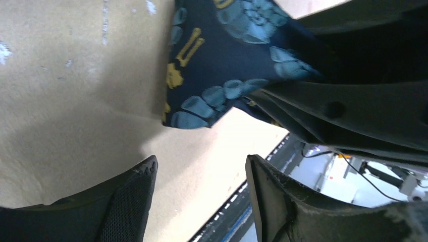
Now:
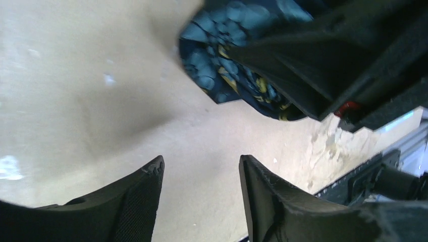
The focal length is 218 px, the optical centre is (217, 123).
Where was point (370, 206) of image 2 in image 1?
on the gripper
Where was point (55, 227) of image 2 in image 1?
on the gripper
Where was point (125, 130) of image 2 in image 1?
[61, 131]
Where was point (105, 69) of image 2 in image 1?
out of view
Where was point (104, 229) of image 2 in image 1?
on the gripper
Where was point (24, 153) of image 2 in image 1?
out of view
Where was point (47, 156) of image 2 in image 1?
out of view
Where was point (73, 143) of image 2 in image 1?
out of view
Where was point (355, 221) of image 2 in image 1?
on the gripper
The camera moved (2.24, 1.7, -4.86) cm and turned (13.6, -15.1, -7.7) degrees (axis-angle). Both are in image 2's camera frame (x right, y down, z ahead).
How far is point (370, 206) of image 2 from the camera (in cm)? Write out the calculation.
Same point in image 1: it moves with the camera, so can't triangulate
Depth ≈ 3.6 cm
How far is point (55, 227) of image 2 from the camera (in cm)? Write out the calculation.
Same point in image 1: it moves with the camera, so can't triangulate
Depth ≈ 4.8 cm
